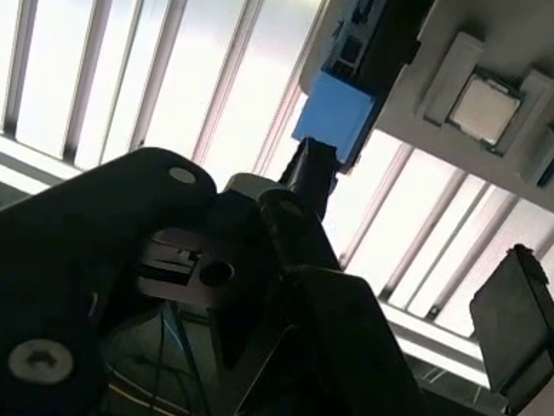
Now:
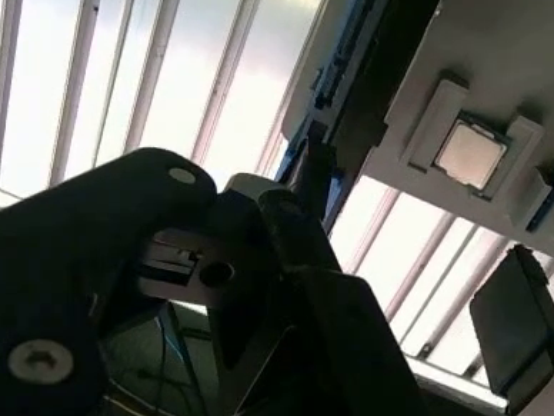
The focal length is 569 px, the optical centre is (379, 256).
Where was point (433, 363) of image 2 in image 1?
[440, 325]
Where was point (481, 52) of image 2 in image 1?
[498, 6]
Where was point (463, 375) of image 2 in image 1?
[469, 337]
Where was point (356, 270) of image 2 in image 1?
[367, 231]
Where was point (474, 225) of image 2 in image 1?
[485, 182]
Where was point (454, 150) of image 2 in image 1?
[469, 105]
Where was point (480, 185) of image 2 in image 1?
[493, 140]
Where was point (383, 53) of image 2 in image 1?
out of view
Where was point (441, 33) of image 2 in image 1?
out of view
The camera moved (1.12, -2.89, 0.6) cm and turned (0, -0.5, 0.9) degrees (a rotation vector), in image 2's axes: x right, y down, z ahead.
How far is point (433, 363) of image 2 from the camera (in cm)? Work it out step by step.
In image 1: (440, 325)
Lens distortion: small
With the camera's turn undone = (440, 325) rotated by (0, 0.5, -0.9) degrees = (446, 324)
Disparity in y = 324 - 363 = -39 px
Pixels from centre = 324 - 256 = 68 px
Depth = (focal length * move down - pixels from centre * move ahead) / disparity = (569 * (-2.89) - 68 * 0.6) / (-39) = (-1644.41 - 40.8) / (-39) = -1685.21 / (-39) = 43.2 cm
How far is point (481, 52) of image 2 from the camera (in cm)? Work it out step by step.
In image 1: (498, 6)
Lens distortion: small
With the camera's turn undone = (498, 6) rotated by (0, 0.5, -0.9) degrees = (499, 4)
Disparity in y = 4 - 52 = -48 px
Pixels from centre = 4 - 256 = -252 px
Depth = (focal length * move down - pixels from centre * move ahead) / disparity = (569 * (-2.89) - (-252) * 0.6) / (-48) = (-1644.41 - (-151.2)) / (-48) = -1493.21 / (-48) = 31.1 cm
